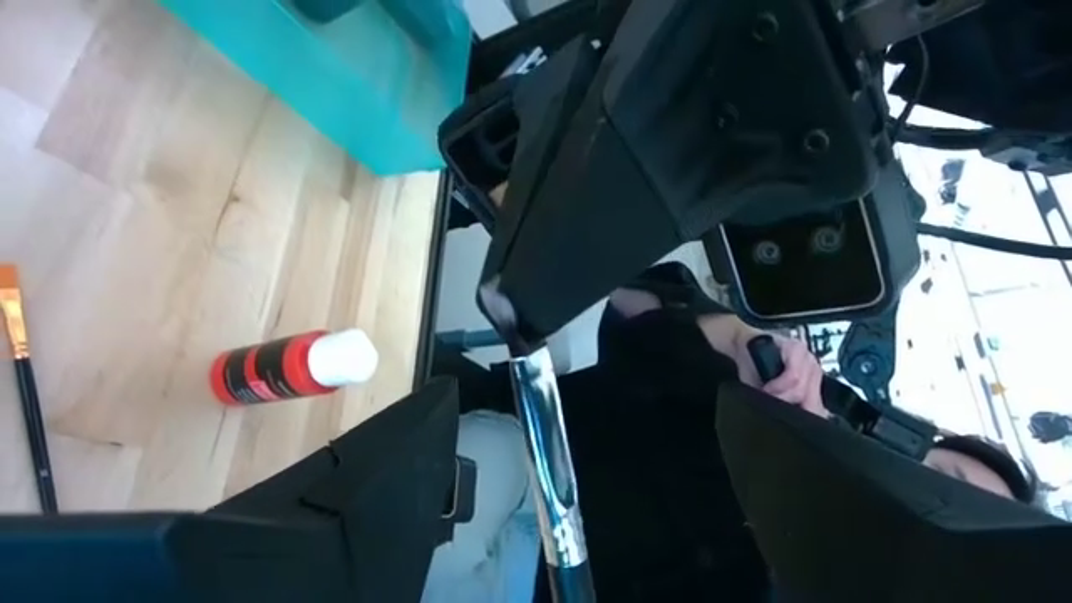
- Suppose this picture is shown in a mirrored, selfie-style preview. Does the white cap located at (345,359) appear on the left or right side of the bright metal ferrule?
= right
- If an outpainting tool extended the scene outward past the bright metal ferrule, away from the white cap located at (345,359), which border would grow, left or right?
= right
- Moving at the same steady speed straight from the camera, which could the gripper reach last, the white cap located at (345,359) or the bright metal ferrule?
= the white cap
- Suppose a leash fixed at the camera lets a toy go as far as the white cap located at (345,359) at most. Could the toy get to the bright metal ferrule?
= yes
